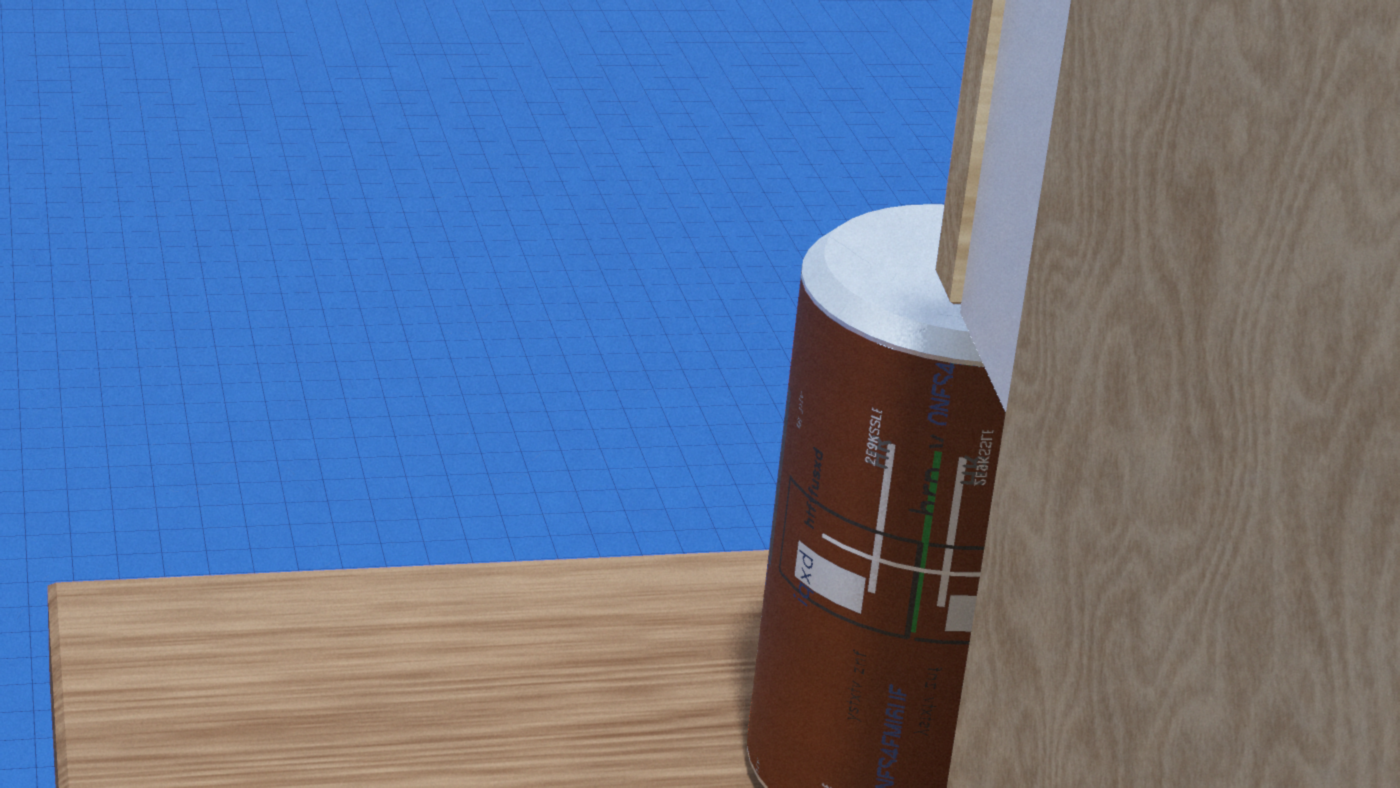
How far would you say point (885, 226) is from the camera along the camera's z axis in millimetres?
578

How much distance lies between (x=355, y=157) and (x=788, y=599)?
230.1 cm

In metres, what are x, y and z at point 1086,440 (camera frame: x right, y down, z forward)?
(0.047, 0.006, 0.349)

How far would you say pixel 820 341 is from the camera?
21.85 inches

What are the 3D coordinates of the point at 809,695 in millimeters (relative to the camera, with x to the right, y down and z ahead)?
(22, 61, 585)

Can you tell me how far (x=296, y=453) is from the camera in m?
2.316

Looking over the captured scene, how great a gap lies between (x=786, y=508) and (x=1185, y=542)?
270mm

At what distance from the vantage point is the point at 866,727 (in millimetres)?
579

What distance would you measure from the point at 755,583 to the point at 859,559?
0.405 feet

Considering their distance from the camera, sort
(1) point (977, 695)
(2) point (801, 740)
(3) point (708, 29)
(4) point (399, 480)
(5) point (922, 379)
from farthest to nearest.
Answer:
1. (3) point (708, 29)
2. (4) point (399, 480)
3. (2) point (801, 740)
4. (5) point (922, 379)
5. (1) point (977, 695)

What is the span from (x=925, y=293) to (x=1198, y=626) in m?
0.249

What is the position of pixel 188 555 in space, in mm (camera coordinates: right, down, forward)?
(-386, 122, 2166)

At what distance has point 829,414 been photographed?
0.557m

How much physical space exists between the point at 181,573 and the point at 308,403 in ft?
0.932

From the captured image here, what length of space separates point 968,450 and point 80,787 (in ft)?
0.649

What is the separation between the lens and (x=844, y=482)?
1.836ft

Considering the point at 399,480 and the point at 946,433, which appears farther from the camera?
the point at 399,480

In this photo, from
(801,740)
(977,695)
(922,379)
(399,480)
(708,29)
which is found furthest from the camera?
(708,29)

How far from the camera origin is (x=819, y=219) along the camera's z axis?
280.6 centimetres

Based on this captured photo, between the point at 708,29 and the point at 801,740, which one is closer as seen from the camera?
the point at 801,740

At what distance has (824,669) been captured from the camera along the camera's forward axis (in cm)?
57.9

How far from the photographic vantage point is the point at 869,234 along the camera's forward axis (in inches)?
22.59

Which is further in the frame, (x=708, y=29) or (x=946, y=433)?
(x=708, y=29)
